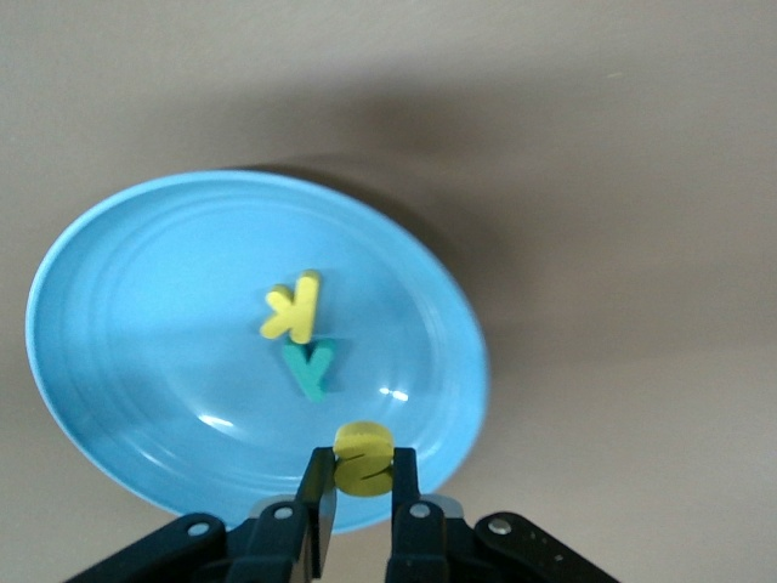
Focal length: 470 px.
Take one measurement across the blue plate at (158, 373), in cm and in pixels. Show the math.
True span ≈ 18.8 cm
Opposite edges: (36, 380), (467, 304)
Apparent span = √((467 - 36)² + (380 - 304)²) = 438 px
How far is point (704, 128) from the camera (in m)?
0.178
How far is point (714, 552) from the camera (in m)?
0.299
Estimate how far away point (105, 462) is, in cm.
22.8
